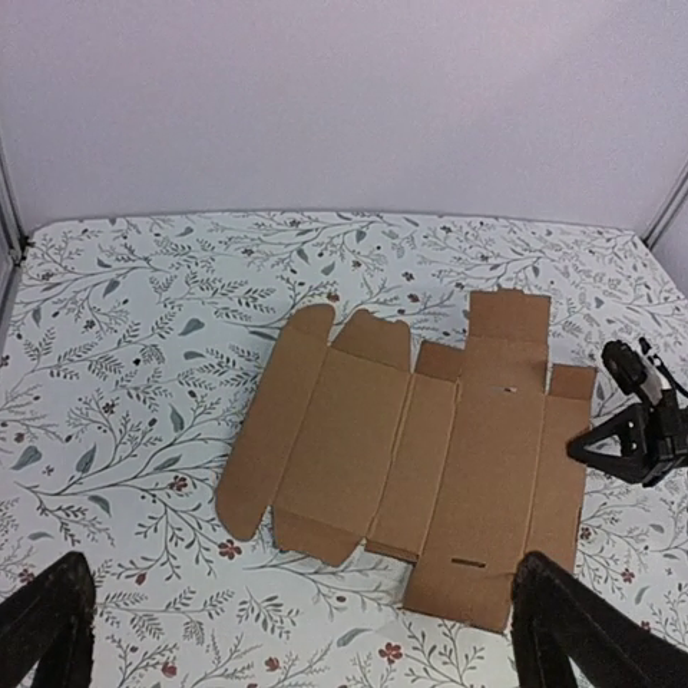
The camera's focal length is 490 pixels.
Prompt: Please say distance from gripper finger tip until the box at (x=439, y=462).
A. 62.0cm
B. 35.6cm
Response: B.

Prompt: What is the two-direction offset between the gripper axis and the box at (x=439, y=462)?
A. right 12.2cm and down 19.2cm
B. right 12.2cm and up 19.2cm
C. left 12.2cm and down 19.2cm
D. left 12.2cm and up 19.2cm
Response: A.

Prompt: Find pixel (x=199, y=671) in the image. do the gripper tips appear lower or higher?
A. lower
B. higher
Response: B.

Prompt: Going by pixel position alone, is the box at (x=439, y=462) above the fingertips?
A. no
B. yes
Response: B.

